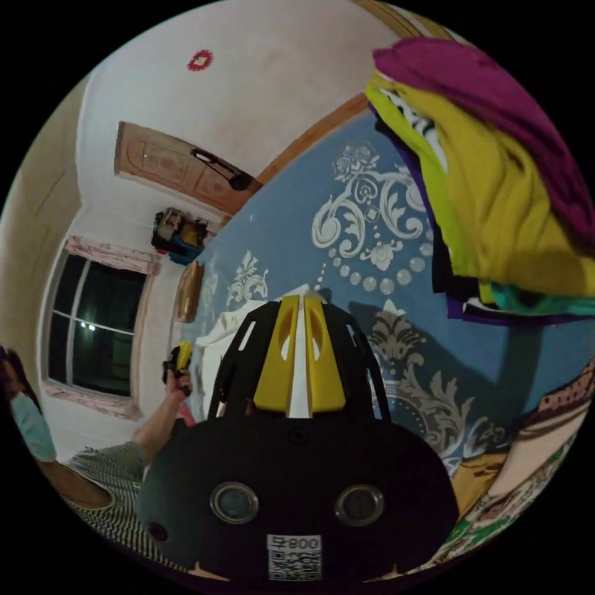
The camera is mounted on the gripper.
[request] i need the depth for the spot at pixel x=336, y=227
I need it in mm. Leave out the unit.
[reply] 399
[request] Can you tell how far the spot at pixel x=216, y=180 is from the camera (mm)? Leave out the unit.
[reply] 2755
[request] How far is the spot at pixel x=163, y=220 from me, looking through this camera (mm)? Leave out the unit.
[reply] 2925
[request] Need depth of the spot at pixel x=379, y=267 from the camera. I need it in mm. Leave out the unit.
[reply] 303
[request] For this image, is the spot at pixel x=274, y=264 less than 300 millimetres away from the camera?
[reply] No.
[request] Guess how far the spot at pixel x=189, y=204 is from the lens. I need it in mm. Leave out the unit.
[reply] 3128
